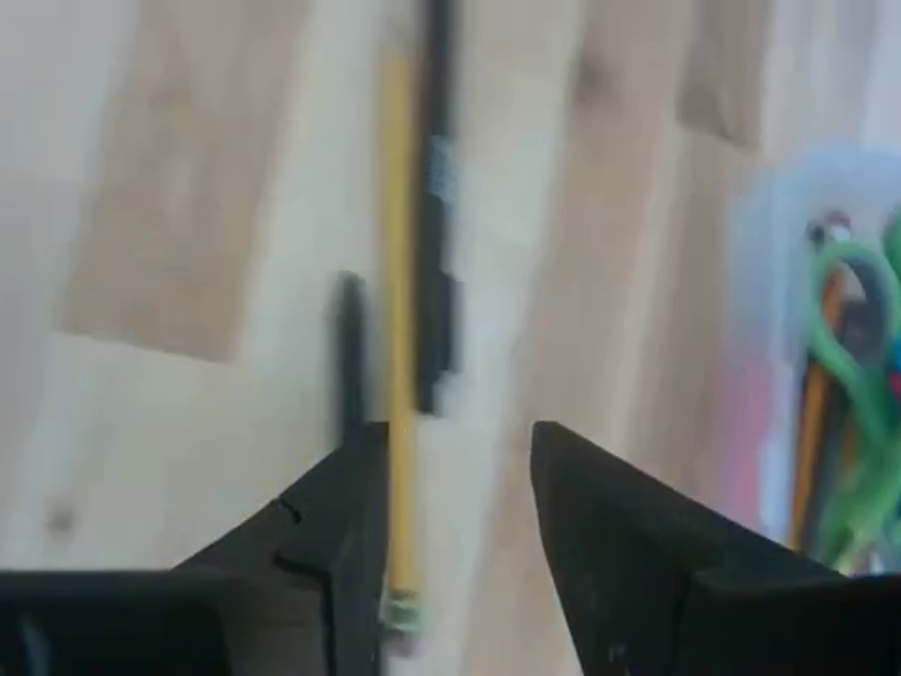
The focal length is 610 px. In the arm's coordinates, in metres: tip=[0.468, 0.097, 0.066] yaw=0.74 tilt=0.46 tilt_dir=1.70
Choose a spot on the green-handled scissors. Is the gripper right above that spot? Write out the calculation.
Green-handled scissors: pixel (883, 320)
Going straight down, the gripper lands at: (370, 409)
Error right in the picture ≈ 0.179 m
Error up in the picture ≈ 0.029 m
Picture right, in the arm's axes = (cos(yaw), sin(yaw)) = (cos(0.74), sin(0.74)) = (0.738, 0.674)
Picture up, in the arm's axes = (-sin(yaw), cos(yaw)) = (-0.674, 0.738)
Move = error right · picture right + error up · picture up = 0.179 · (0.738, 0.674) + 0.029 · (-0.674, 0.738) = (0.113, 0.142) m
Target = tip + move = (0.468, 0.097) + (0.113, 0.142) = (0.581, 0.239) m
Distance to move = √(0.113² + 0.142²) = 0.181 m
Lined up (within 0.02 m)? 0.181 ≥ 0.02, so no
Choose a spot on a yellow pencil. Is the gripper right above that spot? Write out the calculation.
Yellow pencil: pixel (400, 357)
Going straight down, the gripper lands at: (370, 409)
Error right in the picture ≈ 0.009 m
Error up in the picture ≈ 0.016 m
Picture right, in the arm's axes = (cos(yaw), sin(yaw)) = (cos(0.74), sin(0.74)) = (0.738, 0.674)
Picture up, in the arm's axes = (-sin(yaw), cos(yaw)) = (-0.674, 0.738)
Move = error right · picture right + error up · picture up = 0.009 · (0.738, 0.674) + 0.016 · (-0.674, 0.738) = (-0.004, 0.018) m
Target = tip + move = (0.468, 0.097) + (-0.004, 0.018) = (0.464, 0.115) m
Distance to move = √((-0.004)² + 0.018²) = 0.018 m
Lined up (within 0.02 m)? 0.018 < 0.02, so yes
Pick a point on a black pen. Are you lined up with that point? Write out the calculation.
Black pen: pixel (440, 209)
Going straight down, the gripper lands at: (370, 409)
Error right in the picture ≈ 0.021 m
Error up in the picture ≈ 0.060 m
Picture right, in the arm's axes = (cos(yaw), sin(yaw)) = (cos(0.74), sin(0.74)) = (0.738, 0.674)
Picture up, in the arm's axes = (-sin(yaw), cos(yaw)) = (-0.674, 0.738)
Move = error right · picture right + error up · picture up = 0.021 · (0.738, 0.674) + 0.060 · (-0.674, 0.738) = (-0.025, 0.058) m
Target = tip + move = (0.468, 0.097) + (-0.025, 0.058) = (0.443, 0.155) m
Distance to move = √((-0.025)² + 0.058²) = 0.063 m
Lined up (within 0.02 m)? 0.063 ≥ 0.02, so no
